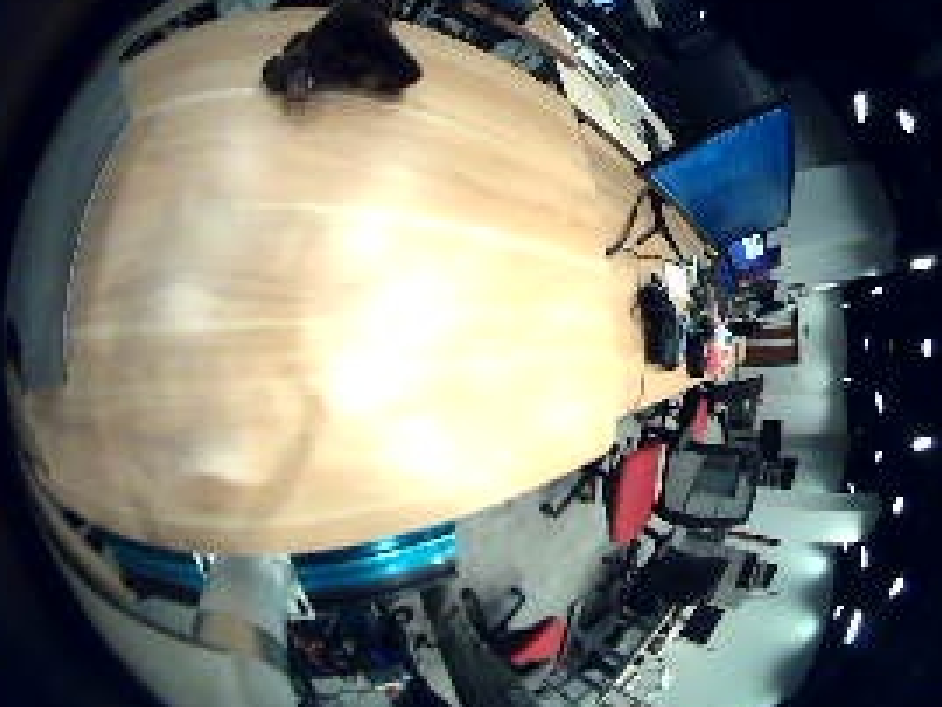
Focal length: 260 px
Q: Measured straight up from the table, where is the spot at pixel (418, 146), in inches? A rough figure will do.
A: 0 inches.
